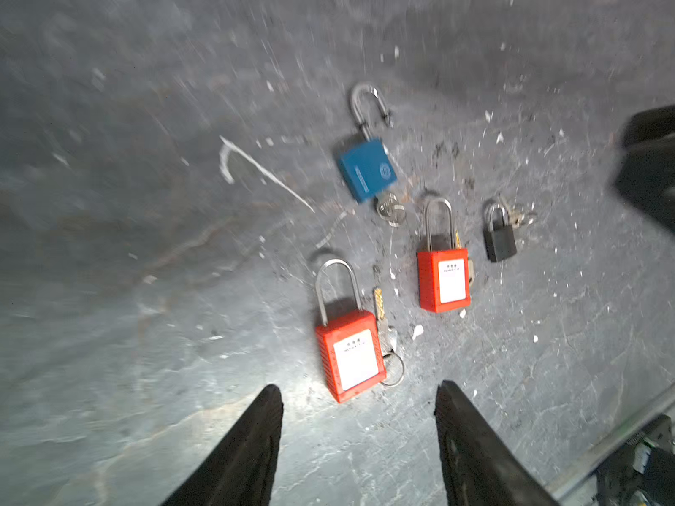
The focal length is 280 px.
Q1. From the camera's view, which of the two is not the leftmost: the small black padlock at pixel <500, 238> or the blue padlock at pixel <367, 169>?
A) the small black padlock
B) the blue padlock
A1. A

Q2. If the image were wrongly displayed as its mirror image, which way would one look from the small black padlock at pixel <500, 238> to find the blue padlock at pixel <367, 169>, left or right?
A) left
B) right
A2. B

